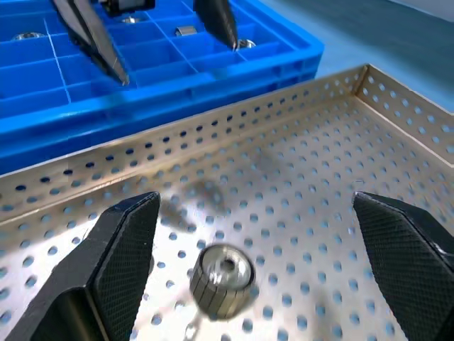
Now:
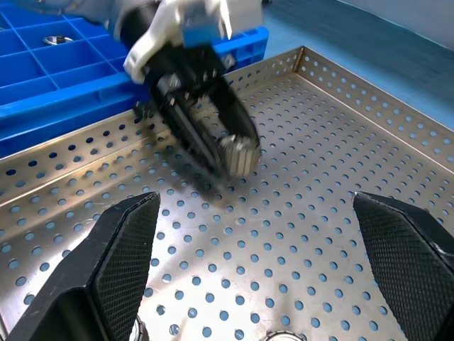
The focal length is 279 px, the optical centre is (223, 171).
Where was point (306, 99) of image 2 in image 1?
[364, 130]
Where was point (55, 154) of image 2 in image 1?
[52, 177]
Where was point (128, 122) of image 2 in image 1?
[138, 146]
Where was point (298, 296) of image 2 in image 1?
out of view
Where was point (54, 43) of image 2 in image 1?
hidden
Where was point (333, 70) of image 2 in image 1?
[404, 97]
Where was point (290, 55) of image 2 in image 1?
[349, 75]
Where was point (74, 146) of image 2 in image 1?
[73, 169]
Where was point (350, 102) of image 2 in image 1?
[425, 139]
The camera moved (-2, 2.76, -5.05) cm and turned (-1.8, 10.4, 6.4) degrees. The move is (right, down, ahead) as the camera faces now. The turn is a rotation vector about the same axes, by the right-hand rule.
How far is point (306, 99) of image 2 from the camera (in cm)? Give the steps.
Same point in image 1: (364, 130)
Lens distortion: small
Without the rotation = (364, 130) rotated by (1.8, -10.4, -6.4) degrees = (300, 112)
Disparity in y = 112 - 99 = 13 px
Pixels from centre = 112 - 171 = -59 px
Depth = (focal length · move down - pixels from centre · move ahead) / disparity = (279 · 2.76 - (-59) · (-5.05)) / 13 = (770.04 - 297.95) / 13 = 472.09 / 13 = 36.3 cm
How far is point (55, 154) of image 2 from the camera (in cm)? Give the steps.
Same point in image 1: (52, 177)
Lens distortion: small
Without the rotation = (52, 177) rotated by (1.8, -10.4, -6.4) degrees = (-25, 193)
Disparity in x = -25 - 55 = -80 px
Pixels from centre = -25 - 223 = -248 px
Depth = (focal length · move right - pixels from centre · move ahead) / disparity = (279 · (-2) - (-248) · (-5.05)) / (-80) = (-558 - 1252.4) / (-80) = -1810.4 / (-80) = 22.6 cm
